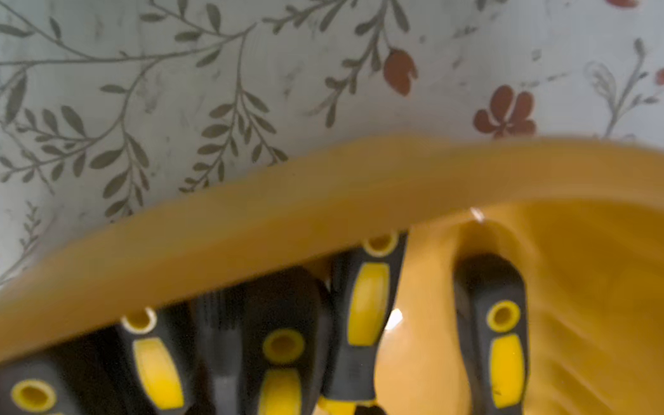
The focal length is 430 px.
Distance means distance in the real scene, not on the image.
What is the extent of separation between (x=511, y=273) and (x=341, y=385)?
0.169 ft

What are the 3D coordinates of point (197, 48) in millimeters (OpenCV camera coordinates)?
(-33, -36, 98)

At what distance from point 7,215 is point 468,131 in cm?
12.3

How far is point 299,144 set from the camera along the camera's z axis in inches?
4.33

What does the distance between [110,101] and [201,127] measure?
0.023m

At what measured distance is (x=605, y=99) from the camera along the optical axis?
0.389 ft

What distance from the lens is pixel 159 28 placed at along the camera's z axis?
0.096 metres

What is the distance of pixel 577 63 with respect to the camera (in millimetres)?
114

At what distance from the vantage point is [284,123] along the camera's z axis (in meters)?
0.107

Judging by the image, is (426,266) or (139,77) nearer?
(139,77)

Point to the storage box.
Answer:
[358, 181]

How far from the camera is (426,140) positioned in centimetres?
11.3

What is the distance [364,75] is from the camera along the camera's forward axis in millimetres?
107

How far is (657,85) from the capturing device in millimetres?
119

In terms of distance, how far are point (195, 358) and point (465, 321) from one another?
7.2 centimetres

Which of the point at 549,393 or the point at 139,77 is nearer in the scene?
the point at 139,77

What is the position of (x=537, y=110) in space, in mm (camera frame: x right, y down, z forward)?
(53, -24, 117)

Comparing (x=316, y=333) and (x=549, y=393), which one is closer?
(x=316, y=333)
